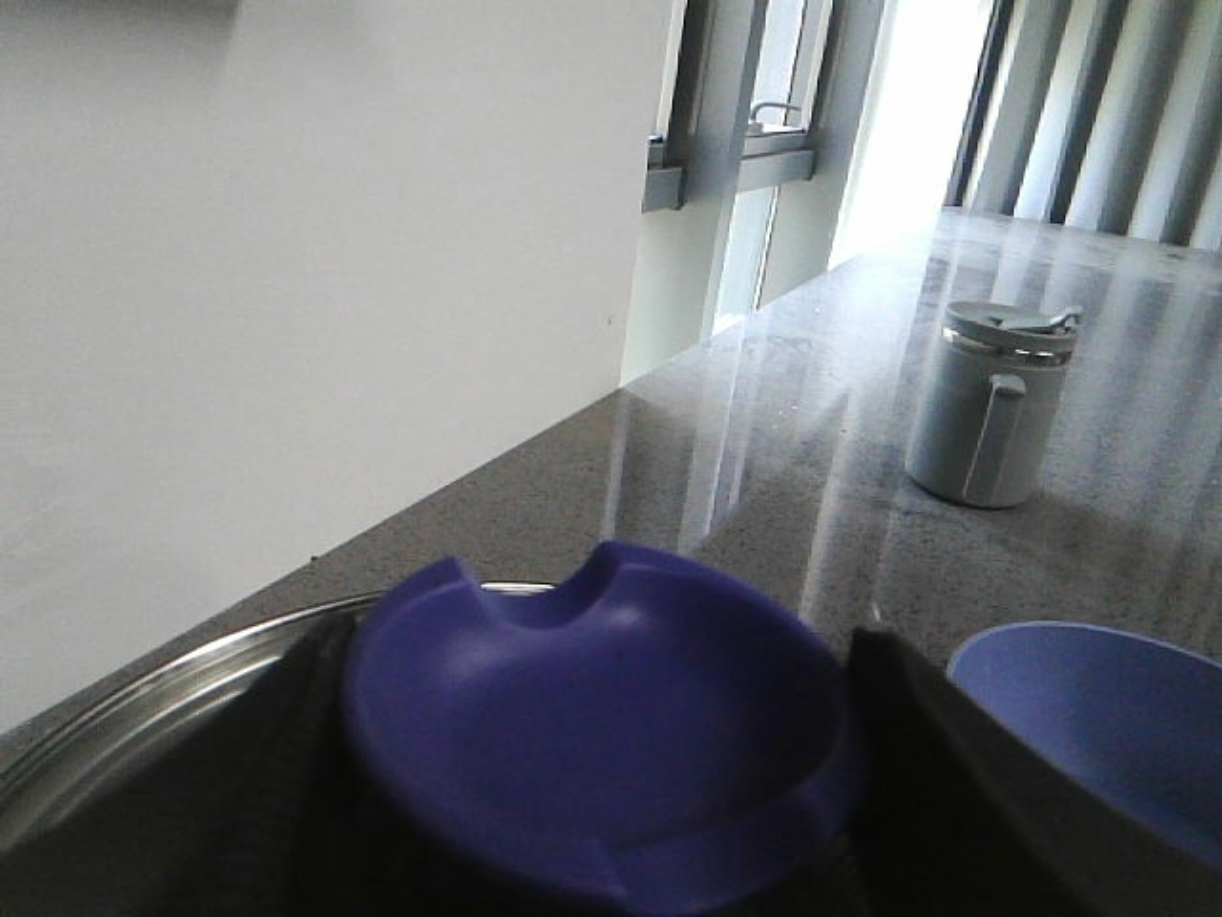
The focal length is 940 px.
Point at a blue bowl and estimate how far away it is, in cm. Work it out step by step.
Position in the image: (631, 736)
Opposite edges: (348, 661), (862, 783)
Size in pixels = sqrt((862 - 348)^2 + (783 - 661)^2) = 528 px
Physical size ≈ 5.4 cm
Depth = focal length * physical size / size in pixels = 940 * 5.4 / 528 = 9.6 cm
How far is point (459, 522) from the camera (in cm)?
53.2
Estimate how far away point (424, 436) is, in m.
0.540
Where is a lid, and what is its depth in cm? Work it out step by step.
Position in the image: (990, 323)
Opposite edges: (945, 321), (1076, 332)
Size in pixels = sqrt((1076 - 945)^2 + (332 - 321)^2) = 131 px
Physical size ≈ 8.6 cm
Depth = focal length * physical size / size in pixels = 940 * 8.6 / 131 = 61.7 cm
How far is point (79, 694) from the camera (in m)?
0.370
